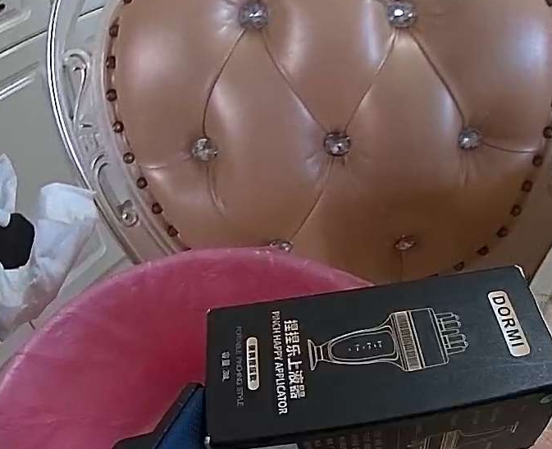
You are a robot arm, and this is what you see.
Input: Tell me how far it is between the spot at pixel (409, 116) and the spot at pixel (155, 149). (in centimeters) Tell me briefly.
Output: approx 23.7 cm
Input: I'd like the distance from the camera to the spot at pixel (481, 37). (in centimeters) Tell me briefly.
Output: Approximately 38.6 cm.
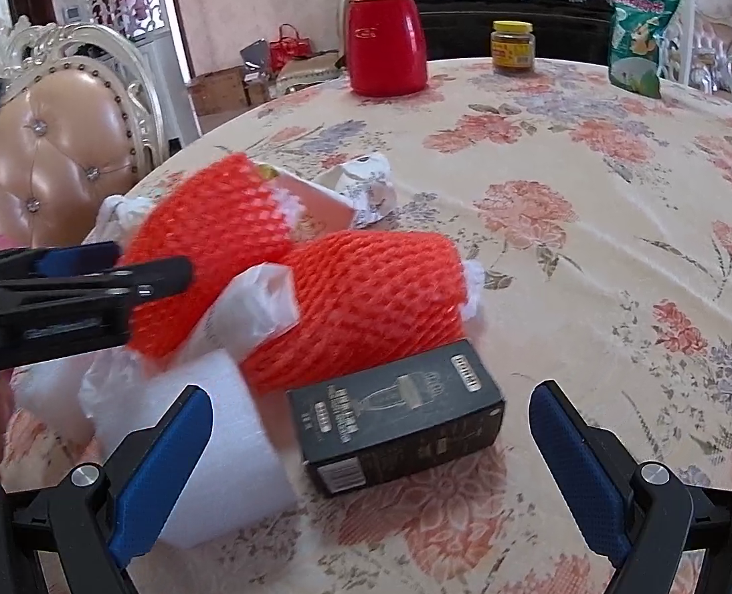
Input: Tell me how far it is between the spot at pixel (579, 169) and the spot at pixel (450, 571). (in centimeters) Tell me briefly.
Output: approx 39.1 cm
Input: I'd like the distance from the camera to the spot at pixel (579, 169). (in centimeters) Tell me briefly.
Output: Approximately 37.7 cm.
